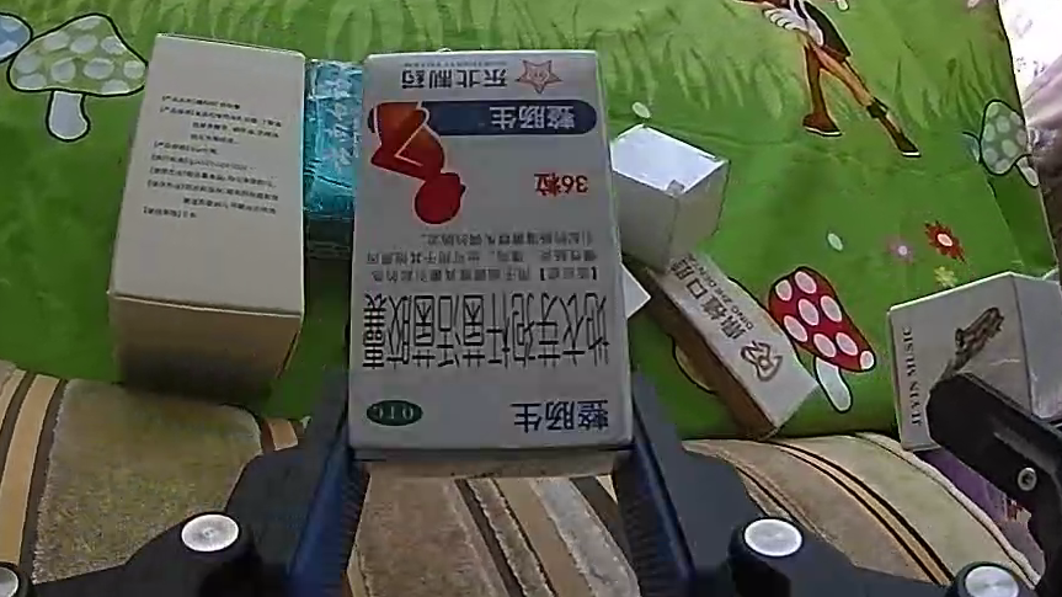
From the image, the width of the white medicine box seen at x=486, y=249 is estimated at 39 mm.
The white medicine box seen at x=486, y=249 lies at a distance from the cream box seen at x=212, y=228 of about 101 mm.
Between the cream box seen at x=212, y=228 and the white medicine box seen at x=486, y=249, the nearer to the camera turns out to be the white medicine box.
